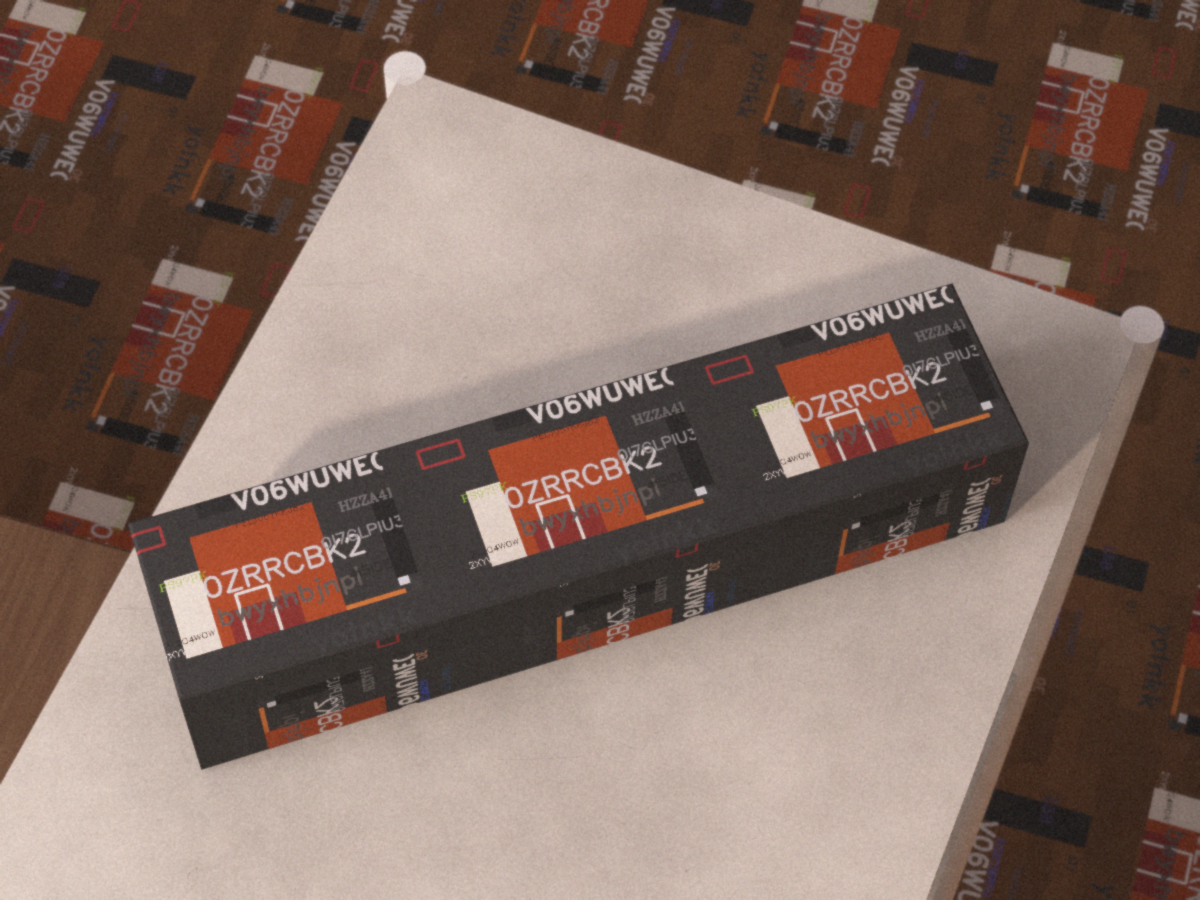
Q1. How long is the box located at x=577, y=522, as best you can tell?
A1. 19.5 centimetres.

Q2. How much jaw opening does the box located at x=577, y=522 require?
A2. Roughly 5.8 centimetres.

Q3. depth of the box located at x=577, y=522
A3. It's 58.8 centimetres away.

